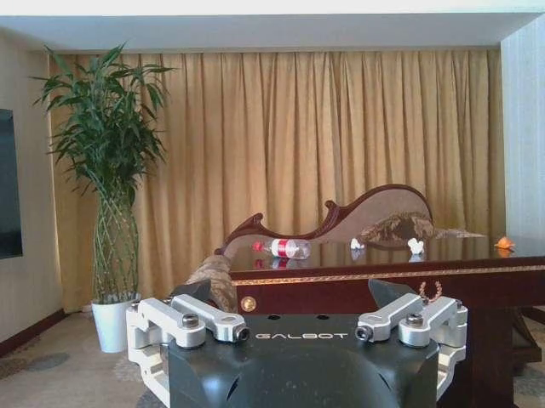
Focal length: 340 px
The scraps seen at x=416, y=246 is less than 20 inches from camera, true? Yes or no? No.
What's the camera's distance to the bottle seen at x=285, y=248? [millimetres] The depth is 1100 millimetres.
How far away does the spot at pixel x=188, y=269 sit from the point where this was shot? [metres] The camera is 3.063 metres from the spot at pixel x=188, y=269.
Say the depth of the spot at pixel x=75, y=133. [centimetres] I'd estimate 219.6 centimetres.
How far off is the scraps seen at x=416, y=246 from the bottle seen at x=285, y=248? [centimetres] That's roughly 42.9 centimetres.
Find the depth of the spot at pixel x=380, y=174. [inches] That's 126.4 inches.
